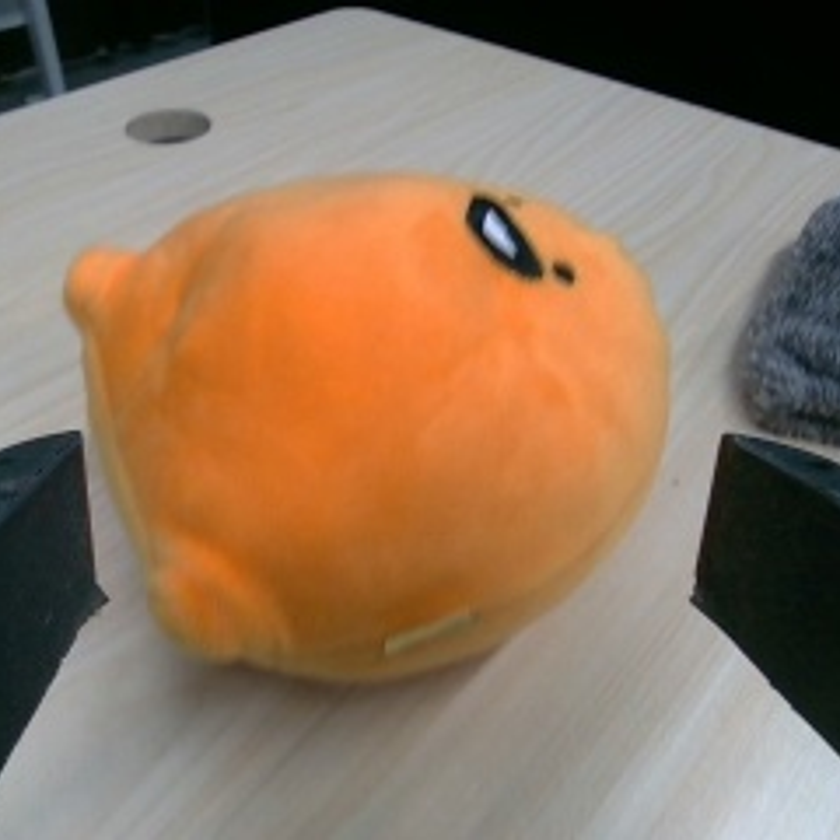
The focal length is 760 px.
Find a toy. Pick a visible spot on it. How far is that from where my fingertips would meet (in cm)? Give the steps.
Where the fingertips would meet: pixel (393, 470), depth ≈ 11.4 cm
Toy: pixel (369, 421), depth ≈ 14.1 cm
Ahead = object depth - fingertip depth = 14.1 - 11.4 = 2.7 cm
Right of the fingertips ≈ -0.2 cm
Down from the fingertips ≈ -0.7 cm
Total distance = √(ahead² + right² + down²) = √(2.7² + (-0.2)² + (-0.7)²) = 2.8 cm
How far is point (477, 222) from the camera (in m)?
0.16
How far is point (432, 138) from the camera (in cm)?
42.9
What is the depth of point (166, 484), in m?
0.15
